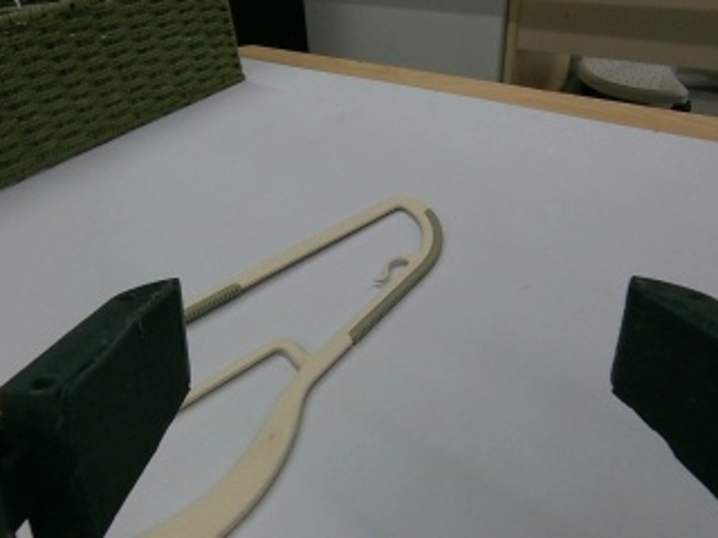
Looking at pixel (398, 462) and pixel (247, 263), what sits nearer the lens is pixel (398, 462).
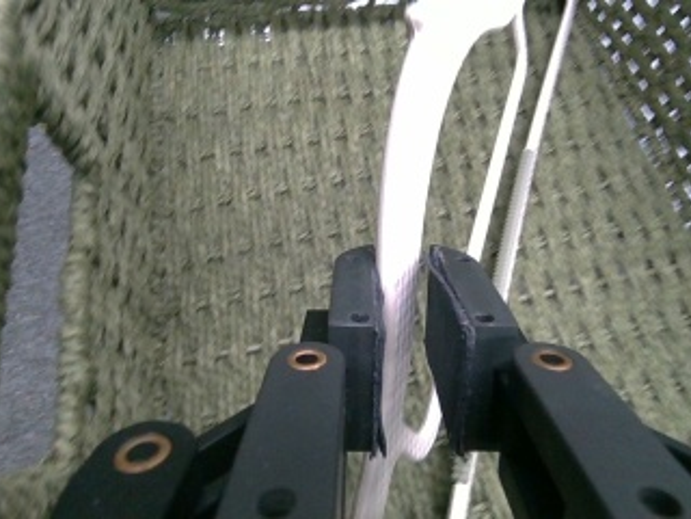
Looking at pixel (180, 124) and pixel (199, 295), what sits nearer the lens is pixel (199, 295).
